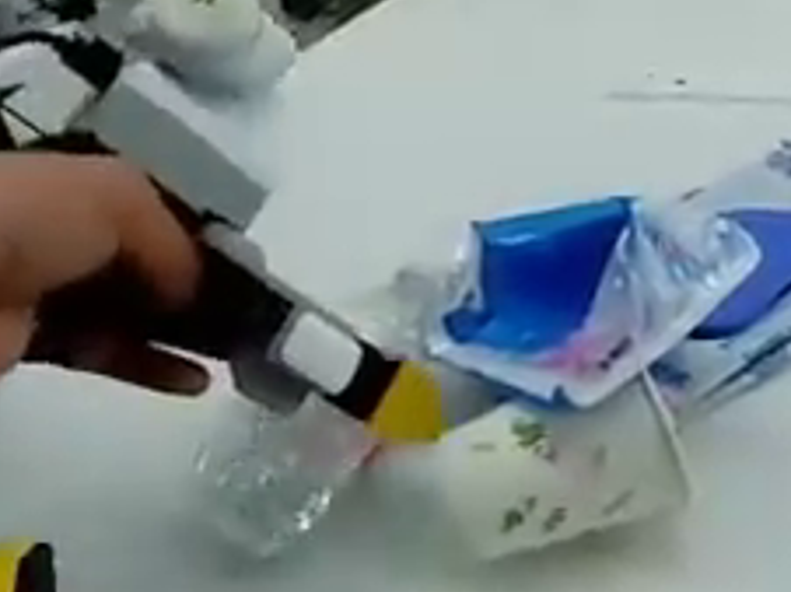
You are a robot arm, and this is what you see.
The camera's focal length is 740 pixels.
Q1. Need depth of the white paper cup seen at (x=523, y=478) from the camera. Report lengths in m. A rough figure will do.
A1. Roughly 0.24 metres

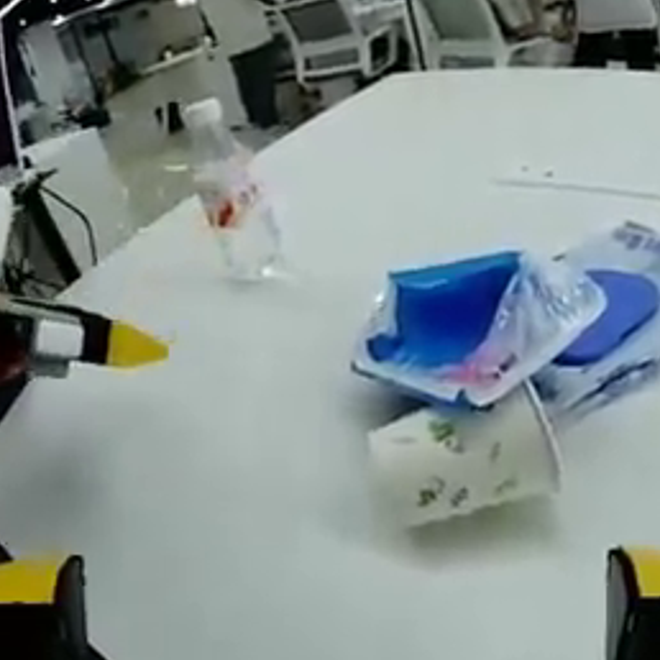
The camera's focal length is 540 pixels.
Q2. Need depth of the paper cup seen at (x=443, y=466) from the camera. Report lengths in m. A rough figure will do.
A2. Roughly 0.23 metres

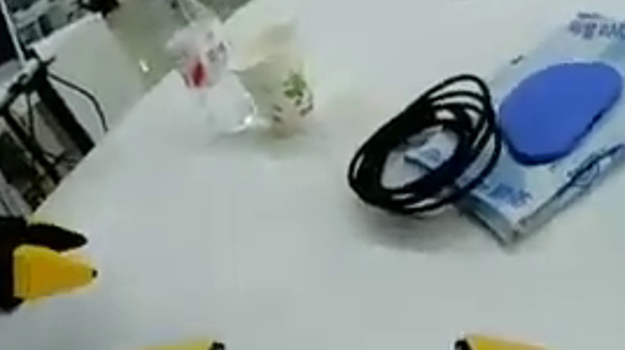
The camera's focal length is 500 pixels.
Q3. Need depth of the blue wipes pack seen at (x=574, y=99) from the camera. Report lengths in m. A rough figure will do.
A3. Roughly 0.31 metres

